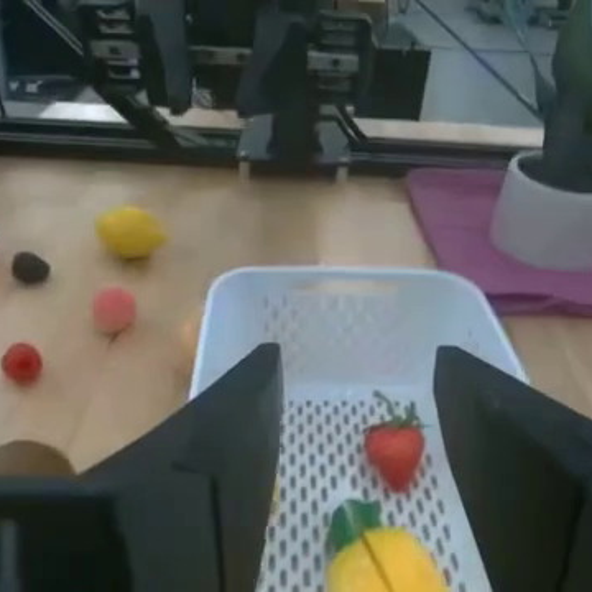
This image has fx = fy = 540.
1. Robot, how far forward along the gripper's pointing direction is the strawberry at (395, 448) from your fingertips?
14.1 cm
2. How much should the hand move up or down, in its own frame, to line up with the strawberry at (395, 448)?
down by 12.1 cm
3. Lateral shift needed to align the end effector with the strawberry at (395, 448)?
right by 3.7 cm
